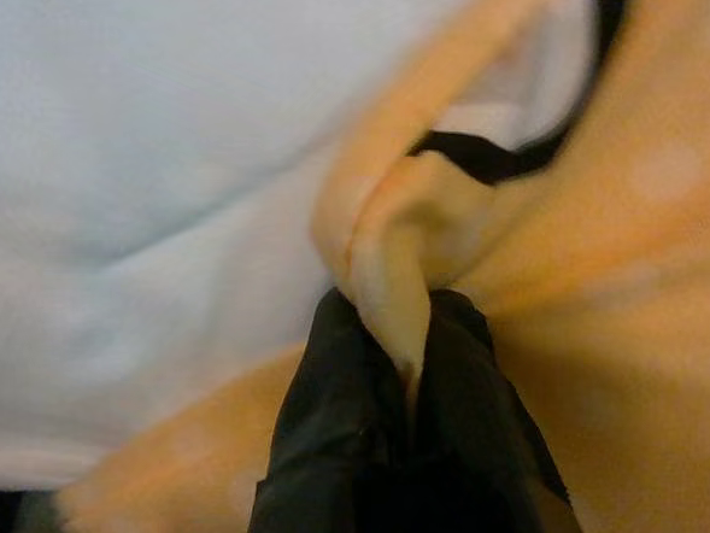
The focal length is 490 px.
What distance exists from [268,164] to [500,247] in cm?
4.2

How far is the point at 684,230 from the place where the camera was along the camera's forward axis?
78 millimetres

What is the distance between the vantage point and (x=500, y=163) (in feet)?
0.265

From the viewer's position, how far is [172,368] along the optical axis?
97 mm

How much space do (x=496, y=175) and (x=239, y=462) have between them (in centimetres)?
7.1

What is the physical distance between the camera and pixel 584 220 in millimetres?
81

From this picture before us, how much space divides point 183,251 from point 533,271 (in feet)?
0.206

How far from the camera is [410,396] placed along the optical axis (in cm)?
6.4

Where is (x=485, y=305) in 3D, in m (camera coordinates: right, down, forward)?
(0.023, 0.007, 0.086)

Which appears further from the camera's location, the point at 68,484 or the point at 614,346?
the point at 68,484

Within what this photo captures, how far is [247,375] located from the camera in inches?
3.84

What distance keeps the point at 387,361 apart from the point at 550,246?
0.123 feet

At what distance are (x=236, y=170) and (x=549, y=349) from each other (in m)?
0.063

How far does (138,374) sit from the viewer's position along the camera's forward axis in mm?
96

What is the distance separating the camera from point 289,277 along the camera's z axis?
8.9 centimetres

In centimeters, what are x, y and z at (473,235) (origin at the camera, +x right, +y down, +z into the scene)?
(2.0, -0.5, 8.1)

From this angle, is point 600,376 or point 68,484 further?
point 68,484

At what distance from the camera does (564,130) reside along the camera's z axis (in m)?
0.080

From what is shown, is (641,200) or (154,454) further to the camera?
(154,454)

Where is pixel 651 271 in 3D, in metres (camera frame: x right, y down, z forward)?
(0.049, 0.001, 0.081)

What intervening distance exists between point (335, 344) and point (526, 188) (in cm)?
4.2
